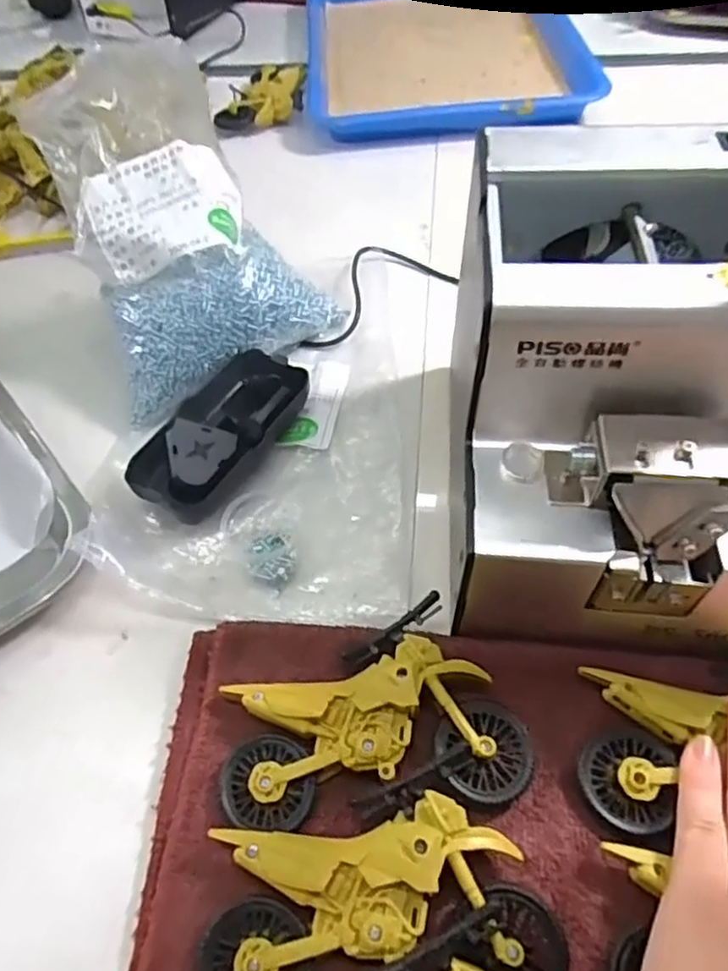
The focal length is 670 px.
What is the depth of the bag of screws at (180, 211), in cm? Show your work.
Endpoints: (109, 42), (270, 353)
Actual span ~ 21.7 cm
Span in pixels = sqrt((270 - 109)**2 + (353 - 42)**2) = 350 px
Distance = focal length * actual span / span in pixels = 670 * 21.7 / 350 = 41.5 cm
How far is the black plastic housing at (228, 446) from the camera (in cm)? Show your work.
Endpoints: (284, 359), (150, 503)
Actual span ~ 10.7 cm
Span in pixels = sqrt((284 - 150)**2 + (503 - 359)**2) = 197 px
Distance = focal length * actual span / span in pixels = 670 * 10.7 / 197 = 36.4 cm
